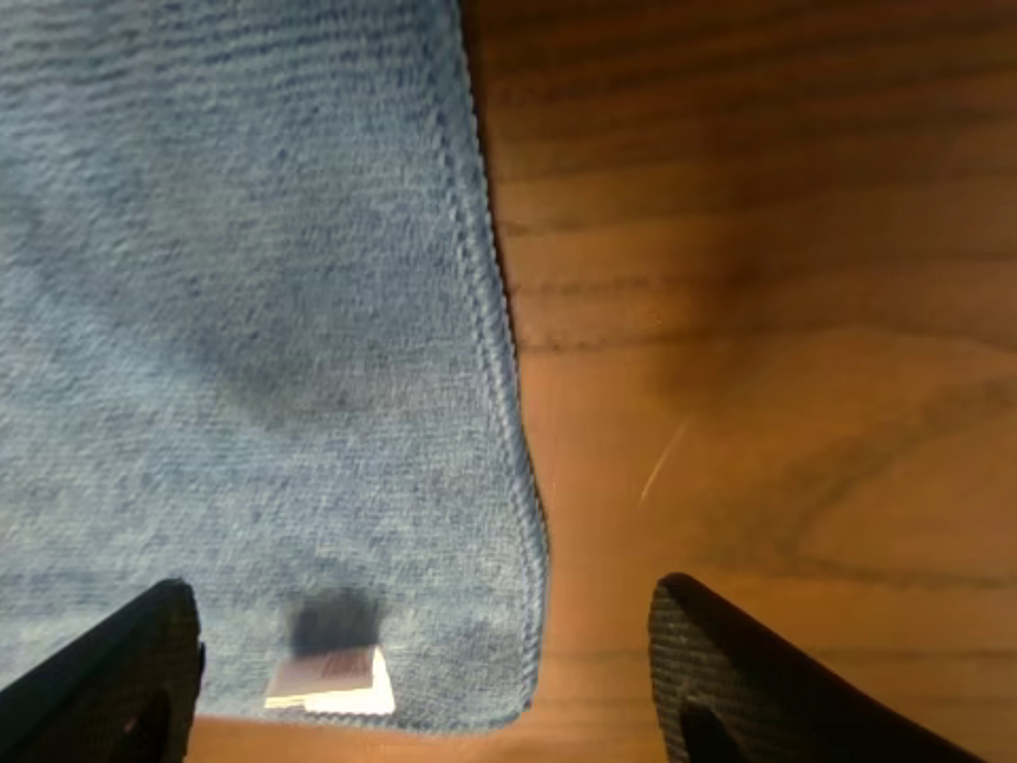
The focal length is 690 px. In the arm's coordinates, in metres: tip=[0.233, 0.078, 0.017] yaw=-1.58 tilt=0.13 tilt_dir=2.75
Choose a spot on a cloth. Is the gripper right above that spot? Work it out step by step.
Cloth: at (130, 350)
Spot straight below the gripper: (422, 484)
Gap right in the image ~ -0.046 m
Gap up in the image ~ 0.027 m
Image right, in the arm's axes = (cos(yaw), sin(yaw)) = (cos(-1.58), sin(-1.58)) = (-0.009, -1.000)
Image up, in the arm's axes = (-sin(yaw), cos(yaw)) = (1.000, -0.009)
Move = gap right * image right + gap up * image up = -0.046 * (-0.009, -1.000) + 0.027 * (1.000, -0.009) = (0.027, 0.046) m
Goal = tip + move = (0.233, 0.078) + (0.027, 0.046) = (0.260, 0.124) m
Distance to move = sqrt(0.027**2 + 0.046**2) = 0.053 m
Lined up (within 0.02 m)? 0.053 >= 0.02, so no
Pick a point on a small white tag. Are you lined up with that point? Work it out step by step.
Small white tag: at (337, 681)
Spot straight below the gripper: (422, 484)
Gap right in the image ~ -0.018 m
Gap up in the image ~ -0.052 m
Image right, in the arm's axes = (cos(yaw), sin(yaw)) = (cos(-1.58), sin(-1.58)) = (-0.009, -1.000)
Image up, in the arm's axes = (-sin(yaw), cos(yaw)) = (1.000, -0.009)
Move = gap right * image right + gap up * image up = -0.018 * (-0.009, -1.000) + (-0.052) * (1.000, -0.009) = (-0.052, 0.018) m
Goal = tip + move = (0.233, 0.078) + (-0.052, 0.018) = (0.181, 0.096) m
Distance to move = sqrt((-0.052)**2 + 0.018**2) = 0.055 m
Lined up (within 0.02 m)? 0.055 >= 0.02, so no
